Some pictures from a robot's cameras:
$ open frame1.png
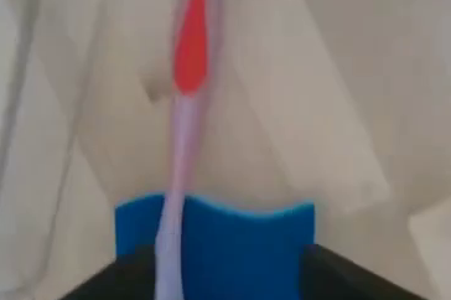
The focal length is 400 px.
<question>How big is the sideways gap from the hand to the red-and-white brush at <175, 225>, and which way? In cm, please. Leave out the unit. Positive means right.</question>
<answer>-1.9</answer>
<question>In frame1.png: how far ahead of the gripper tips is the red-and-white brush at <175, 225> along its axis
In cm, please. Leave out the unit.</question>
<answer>9.3</answer>
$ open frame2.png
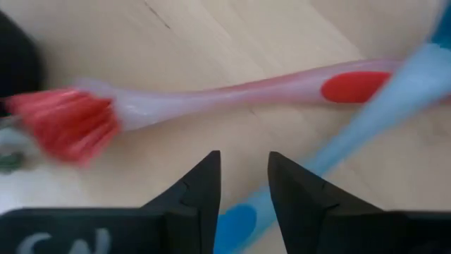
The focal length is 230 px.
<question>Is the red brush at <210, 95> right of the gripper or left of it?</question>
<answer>left</answer>
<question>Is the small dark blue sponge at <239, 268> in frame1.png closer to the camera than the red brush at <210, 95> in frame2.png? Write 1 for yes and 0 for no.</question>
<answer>0</answer>
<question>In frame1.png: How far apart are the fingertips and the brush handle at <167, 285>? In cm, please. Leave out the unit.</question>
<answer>10.3</answer>
